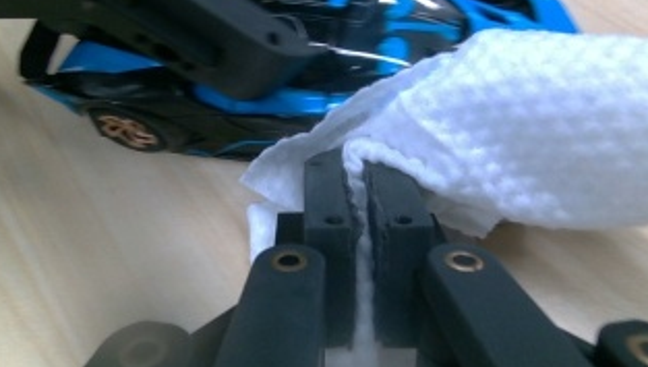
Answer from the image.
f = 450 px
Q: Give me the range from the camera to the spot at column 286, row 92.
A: It's roughly 10.9 centimeters from the lens.
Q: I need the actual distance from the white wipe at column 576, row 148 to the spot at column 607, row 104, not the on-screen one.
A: I'd say 0.7 centimeters.
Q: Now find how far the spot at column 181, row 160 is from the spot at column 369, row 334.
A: About 8.1 centimeters.
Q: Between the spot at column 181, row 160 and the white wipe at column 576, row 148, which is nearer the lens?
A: The white wipe at column 576, row 148, by the look of it.
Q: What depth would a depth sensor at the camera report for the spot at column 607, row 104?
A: Close to 6.1 centimeters.
